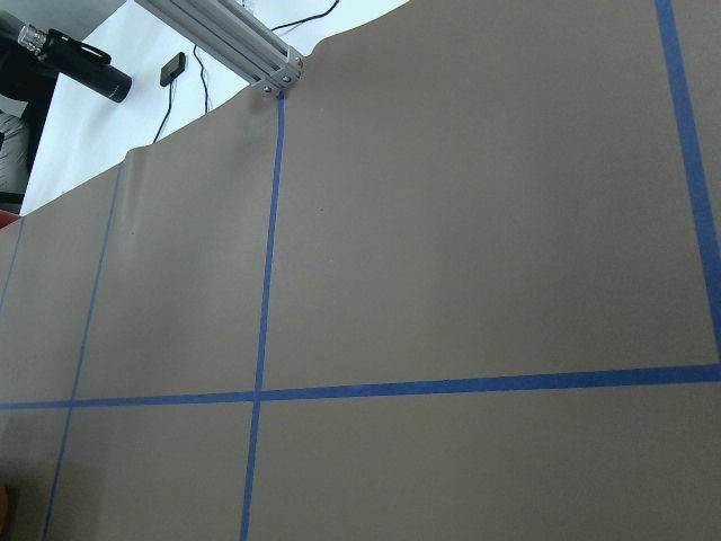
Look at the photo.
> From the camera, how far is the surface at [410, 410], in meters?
Its depth is about 0.411 m.
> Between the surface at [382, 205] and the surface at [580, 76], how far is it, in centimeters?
My estimate is 19.6 cm.
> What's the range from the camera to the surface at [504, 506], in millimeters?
That's 347 mm.
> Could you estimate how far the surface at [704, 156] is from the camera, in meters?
The surface at [704, 156] sits about 0.332 m away.
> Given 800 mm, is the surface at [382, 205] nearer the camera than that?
Yes.
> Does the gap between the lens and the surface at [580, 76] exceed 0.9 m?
No.
